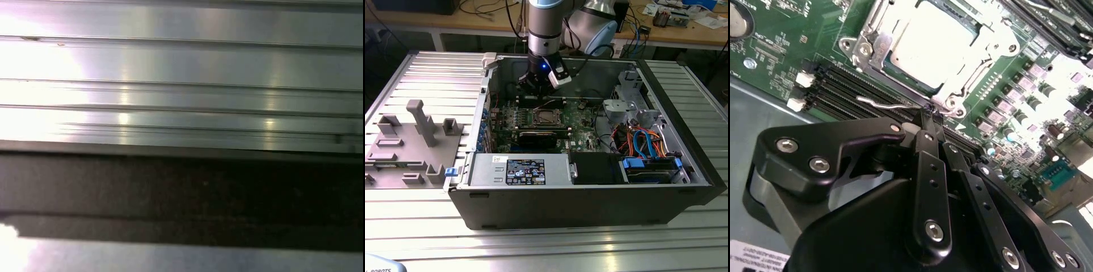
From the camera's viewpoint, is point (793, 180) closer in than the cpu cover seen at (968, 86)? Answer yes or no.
yes

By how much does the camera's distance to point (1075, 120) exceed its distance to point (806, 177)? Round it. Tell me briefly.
11 centimeters farther.

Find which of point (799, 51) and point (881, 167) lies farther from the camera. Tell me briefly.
Farther: point (799, 51)

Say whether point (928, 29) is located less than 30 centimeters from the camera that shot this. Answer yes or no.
yes

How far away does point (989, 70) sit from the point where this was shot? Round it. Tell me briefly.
15 centimeters or so.

